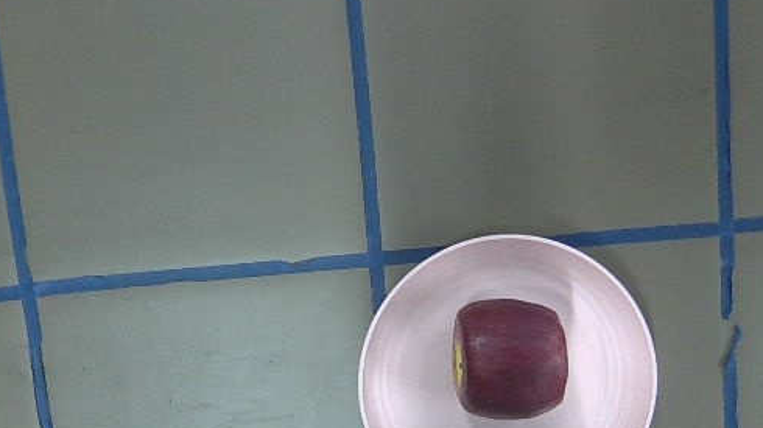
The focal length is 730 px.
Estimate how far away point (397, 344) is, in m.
0.49
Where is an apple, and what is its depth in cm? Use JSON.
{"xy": [511, 349], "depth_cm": 42.3}
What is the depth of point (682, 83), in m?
0.48
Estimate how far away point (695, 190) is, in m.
0.49
